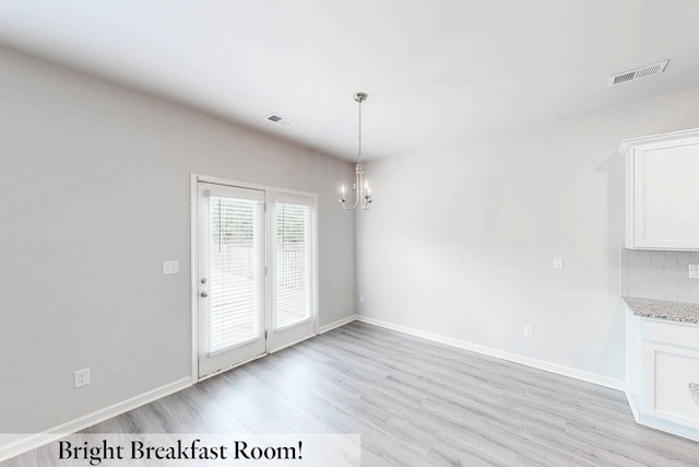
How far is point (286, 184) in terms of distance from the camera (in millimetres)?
3900

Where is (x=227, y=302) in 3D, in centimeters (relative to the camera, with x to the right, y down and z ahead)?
(-139, 78, 322)

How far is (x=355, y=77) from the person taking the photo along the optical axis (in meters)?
2.36

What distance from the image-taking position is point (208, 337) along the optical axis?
10.00ft

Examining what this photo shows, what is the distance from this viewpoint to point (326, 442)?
2.12 meters

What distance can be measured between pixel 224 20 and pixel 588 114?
3.53 meters

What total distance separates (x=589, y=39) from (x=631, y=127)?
150cm

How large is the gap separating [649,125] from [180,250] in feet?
15.6

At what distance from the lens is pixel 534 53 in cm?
204

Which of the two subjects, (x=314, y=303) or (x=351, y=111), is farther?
(x=314, y=303)

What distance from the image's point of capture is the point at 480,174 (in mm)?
3732

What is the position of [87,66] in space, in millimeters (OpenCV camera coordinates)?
(-2037, -1301, 2199)

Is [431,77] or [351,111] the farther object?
[351,111]

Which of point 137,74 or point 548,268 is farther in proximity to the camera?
point 548,268

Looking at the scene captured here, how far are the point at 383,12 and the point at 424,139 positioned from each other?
7.63ft

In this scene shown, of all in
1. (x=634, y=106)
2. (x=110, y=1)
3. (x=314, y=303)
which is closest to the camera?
(x=110, y=1)

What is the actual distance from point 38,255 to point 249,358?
7.19ft

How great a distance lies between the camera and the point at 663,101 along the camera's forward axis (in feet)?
8.68

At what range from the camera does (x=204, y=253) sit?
9.91 feet

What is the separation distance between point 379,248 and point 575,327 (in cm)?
270

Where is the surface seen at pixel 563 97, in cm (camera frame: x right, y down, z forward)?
(203, -129, 268)

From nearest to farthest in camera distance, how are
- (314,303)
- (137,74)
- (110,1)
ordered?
(110,1)
(137,74)
(314,303)

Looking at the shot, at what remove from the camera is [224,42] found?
1.94 metres
